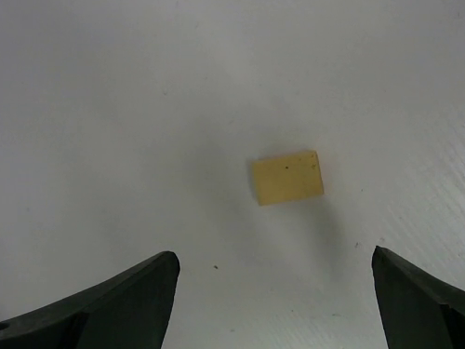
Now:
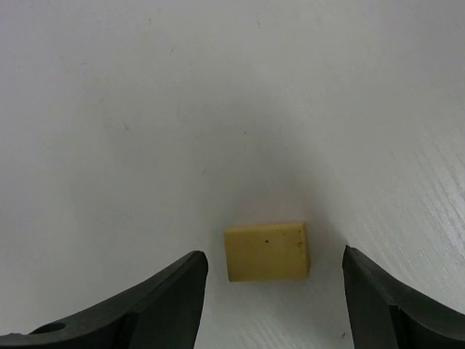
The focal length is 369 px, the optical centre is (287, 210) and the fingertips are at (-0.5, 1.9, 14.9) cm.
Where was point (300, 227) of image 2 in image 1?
[313, 153]
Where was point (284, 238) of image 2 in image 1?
[300, 163]
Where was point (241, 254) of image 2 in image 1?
[266, 181]
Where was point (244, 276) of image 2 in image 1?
[269, 200]
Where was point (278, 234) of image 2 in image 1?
[295, 160]
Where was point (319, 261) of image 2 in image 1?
[331, 182]
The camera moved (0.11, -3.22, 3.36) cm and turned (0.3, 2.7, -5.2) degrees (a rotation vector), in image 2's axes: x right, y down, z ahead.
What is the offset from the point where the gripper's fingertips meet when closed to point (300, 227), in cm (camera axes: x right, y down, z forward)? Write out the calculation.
Match in image 1: (313, 153)
Lens distortion: small
With the camera's turn undone = (313, 153) rotated by (-0.3, -2.7, 5.2) degrees = (301, 157)
Shift in y = 157 - 227 = -70 px
Pixels from centre = 157 - 210 = -53 px
Depth = (focal length * move down - pixels from centre * move ahead) / shift = (369 * (-3.22) - (-53) * 3.36) / (-70) = (-1188.18 - (-178.08)) / (-70) = -1010.1 / (-70) = 14.4 cm
Right of the camera = (x - centre x) * depth / focal length = (300 - 287) * 14.4 / 369 = 0.5 cm
Down from the camera = (y - centre y) * depth / focal length = (227 - 210) * 14.4 / 369 = 0.7 cm
Offset = (right, down, depth) - fingertips = (0.5, 0.7, 14.4) - (-0.5, 1.9, 14.9) = (1.0, -1.2, -0.5) cm
If I closed now, would that point be between the fingertips? maybe
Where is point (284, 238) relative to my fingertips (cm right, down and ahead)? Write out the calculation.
Match in image 1: (300, 163)
Lens distortion: small
With the camera's turn undone = (300, 163) rotated by (-0.3, -2.7, 5.2) degrees = (287, 166)
Shift in y = 166 - 238 = -72 px
Pixels from centre = 166 - 210 = -44 px
Depth = (focal length * move down - pixels from centre * move ahead) / shift = (369 * (-3.22) - (-44) * 3.36) / (-72) = (-1188.18 - (-147.84)) / (-72) = -1040.34 / (-72) = 14.4 cm
Right of the camera = (x - centre x) * depth / focal length = (284 - 287) * 14.4 / 369 = -0.1 cm
Down from the camera = (y - centre y) * depth / focal length = (238 - 210) * 14.4 / 369 = 1.1 cm
Offset = (right, down, depth) - fingertips = (-0.1, 1.1, 14.4) - (-0.5, 1.9, 14.9) = (0.4, -0.8, -0.5) cm
If I closed now, would that point be between the fingertips? yes
